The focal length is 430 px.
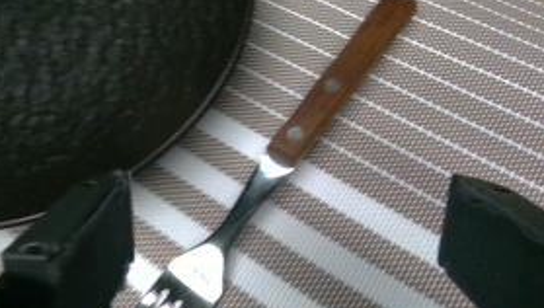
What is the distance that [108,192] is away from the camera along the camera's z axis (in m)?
0.08

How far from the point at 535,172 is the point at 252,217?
112mm

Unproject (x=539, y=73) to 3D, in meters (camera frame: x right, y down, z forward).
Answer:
(0.115, -0.035, 0.190)

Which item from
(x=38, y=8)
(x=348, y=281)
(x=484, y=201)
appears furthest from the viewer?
(x=38, y=8)

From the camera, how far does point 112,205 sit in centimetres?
8.0

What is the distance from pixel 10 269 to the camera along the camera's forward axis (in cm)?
6.1

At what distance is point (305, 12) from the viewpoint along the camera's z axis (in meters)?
0.21

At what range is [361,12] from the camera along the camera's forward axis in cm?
20.7

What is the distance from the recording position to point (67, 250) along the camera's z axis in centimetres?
6.4

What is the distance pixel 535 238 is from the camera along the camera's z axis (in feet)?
0.24

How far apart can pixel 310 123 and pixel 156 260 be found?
0.08m

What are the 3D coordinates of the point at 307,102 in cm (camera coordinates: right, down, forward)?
(1.4, -2.1, 17.4)

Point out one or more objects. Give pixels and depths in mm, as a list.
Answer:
- striped placemat (435, 96): 187 mm
- fork (262, 186): 169 mm
- dark plate (16, 57): 193 mm

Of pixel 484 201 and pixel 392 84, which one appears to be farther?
pixel 392 84

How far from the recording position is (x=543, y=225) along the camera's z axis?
0.08m

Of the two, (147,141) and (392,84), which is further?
(392,84)

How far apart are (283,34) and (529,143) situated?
11.5 centimetres

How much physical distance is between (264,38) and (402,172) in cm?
8.9
